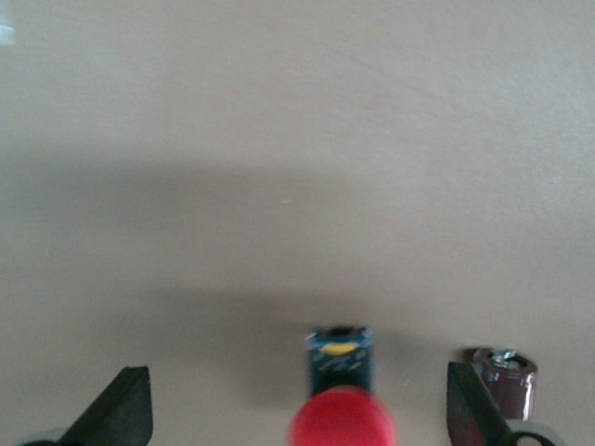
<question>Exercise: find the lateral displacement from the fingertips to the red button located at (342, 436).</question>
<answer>Right 14 millimetres.</answer>
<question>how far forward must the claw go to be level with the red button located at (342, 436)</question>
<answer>25 millimetres.</answer>
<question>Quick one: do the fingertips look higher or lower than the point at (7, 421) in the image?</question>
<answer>Higher.</answer>
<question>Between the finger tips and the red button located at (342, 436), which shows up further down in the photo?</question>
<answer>The red button located at (342, 436).</answer>
